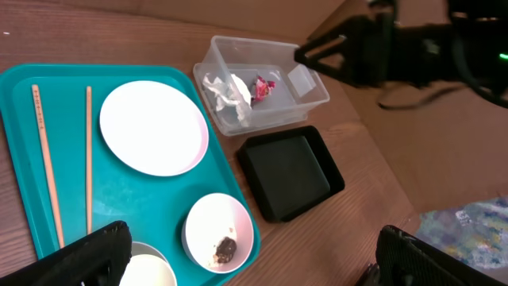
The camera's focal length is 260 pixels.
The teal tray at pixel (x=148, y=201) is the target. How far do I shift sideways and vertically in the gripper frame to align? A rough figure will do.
17 centimetres left, then 19 centimetres down

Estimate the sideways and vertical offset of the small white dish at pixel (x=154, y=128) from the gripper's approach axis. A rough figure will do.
18 centimetres left, then 11 centimetres down

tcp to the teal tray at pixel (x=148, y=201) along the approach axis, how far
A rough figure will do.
25 centimetres

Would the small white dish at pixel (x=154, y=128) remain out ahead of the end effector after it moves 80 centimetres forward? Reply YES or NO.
NO

